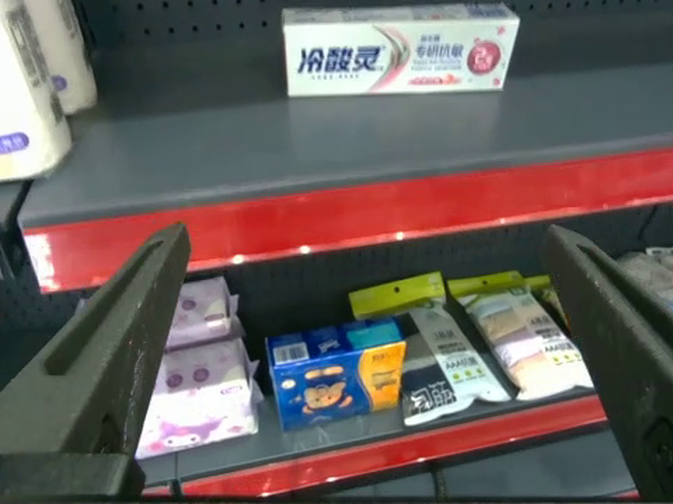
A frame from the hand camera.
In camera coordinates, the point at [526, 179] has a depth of 322 mm.
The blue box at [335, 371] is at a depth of 544 mm.
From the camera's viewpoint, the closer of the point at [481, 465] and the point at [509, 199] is the point at [509, 199].
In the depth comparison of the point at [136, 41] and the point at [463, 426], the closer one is the point at [136, 41].
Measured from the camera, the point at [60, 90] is 369 mm away.
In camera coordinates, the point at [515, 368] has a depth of 656 mm.
